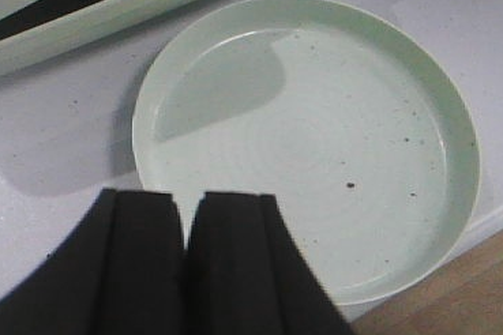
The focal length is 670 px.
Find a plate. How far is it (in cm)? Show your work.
Pixel: (304, 101)
Endpoints: (158, 57), (468, 217)
Size in the image = sqrt((468 - 158)**2 + (217 - 57)**2) = 349 px
Physical size ~ 18.4 cm
Depth = focal length * physical size / size in the image = 670 * 18.4 / 349 = 35.3 cm
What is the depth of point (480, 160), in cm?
35.3
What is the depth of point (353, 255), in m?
0.34
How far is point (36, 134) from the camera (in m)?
0.37
